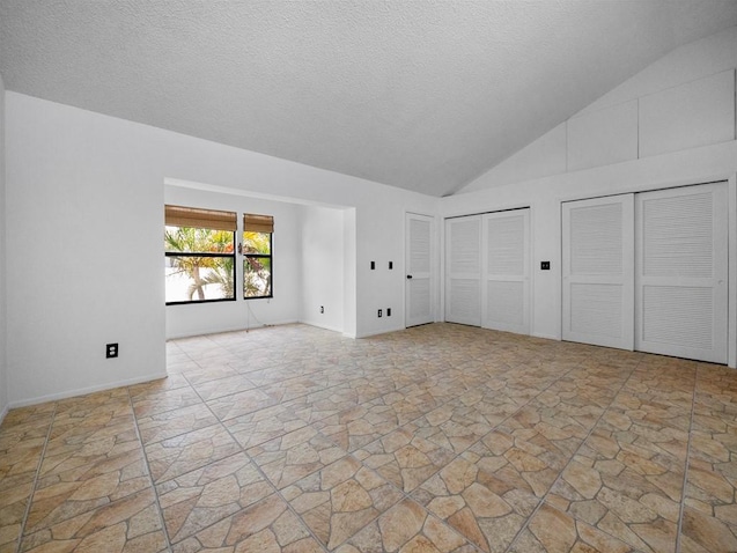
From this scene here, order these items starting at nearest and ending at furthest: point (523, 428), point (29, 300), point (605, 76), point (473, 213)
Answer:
1. point (523, 428)
2. point (29, 300)
3. point (605, 76)
4. point (473, 213)

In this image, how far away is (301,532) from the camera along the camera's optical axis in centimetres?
135

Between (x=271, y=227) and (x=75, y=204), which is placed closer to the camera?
(x=75, y=204)

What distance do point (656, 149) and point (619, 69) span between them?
109cm

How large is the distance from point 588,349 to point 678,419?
1.95m

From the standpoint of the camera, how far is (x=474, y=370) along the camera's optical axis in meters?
3.37

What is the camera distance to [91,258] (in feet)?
9.28

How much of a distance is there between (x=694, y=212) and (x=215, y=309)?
6.77 meters

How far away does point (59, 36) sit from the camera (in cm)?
217

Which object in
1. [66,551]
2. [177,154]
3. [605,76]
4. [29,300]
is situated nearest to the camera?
[66,551]

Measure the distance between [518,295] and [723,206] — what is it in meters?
2.46

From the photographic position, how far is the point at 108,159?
2882 millimetres

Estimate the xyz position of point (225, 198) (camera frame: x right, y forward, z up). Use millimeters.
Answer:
(-2457, 5411, 1338)

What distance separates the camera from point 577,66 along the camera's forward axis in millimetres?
3620

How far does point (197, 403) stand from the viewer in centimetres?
265

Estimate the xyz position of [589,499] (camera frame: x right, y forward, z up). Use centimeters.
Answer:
(107, 153, -108)

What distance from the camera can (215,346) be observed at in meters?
4.50

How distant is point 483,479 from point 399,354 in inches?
91.5

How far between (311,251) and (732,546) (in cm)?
568

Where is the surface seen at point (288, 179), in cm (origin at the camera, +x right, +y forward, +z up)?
(-102, 404, 124)

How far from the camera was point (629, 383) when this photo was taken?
2975 mm

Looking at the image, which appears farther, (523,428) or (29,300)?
(29,300)

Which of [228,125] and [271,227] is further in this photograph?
[271,227]
